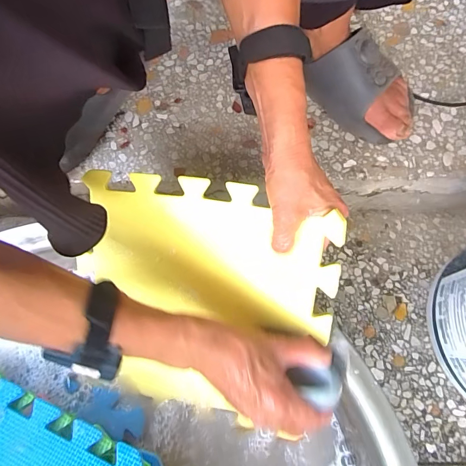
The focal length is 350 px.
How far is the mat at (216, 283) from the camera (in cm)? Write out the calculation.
Opposite edges: (78, 272), (340, 272)
Actual size ≈ 28.8 cm
Apparent size = 340 − 78 = 262 px
Depth = focal length × actual size / apparent size = 350 × 28.8 / 262 = 38.5 cm
